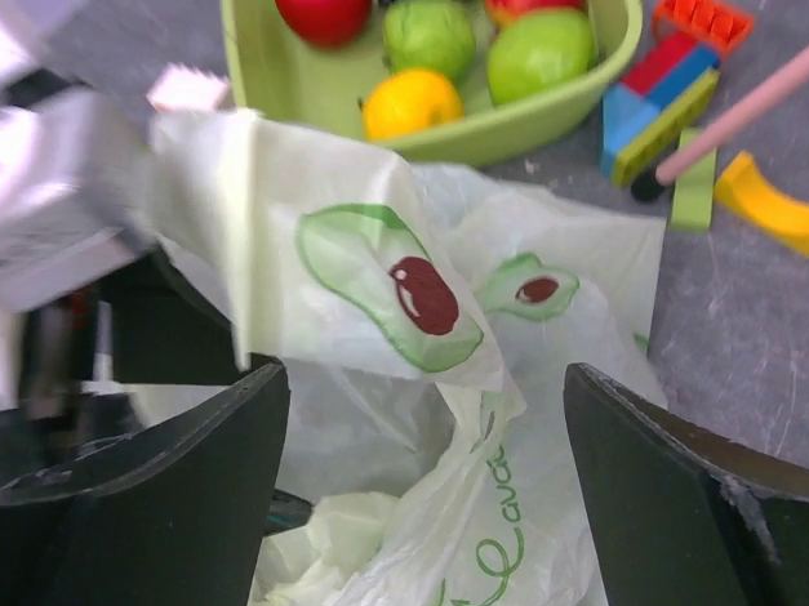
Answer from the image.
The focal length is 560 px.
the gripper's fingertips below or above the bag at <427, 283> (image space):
below
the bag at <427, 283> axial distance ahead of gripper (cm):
3
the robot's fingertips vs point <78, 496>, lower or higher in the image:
higher
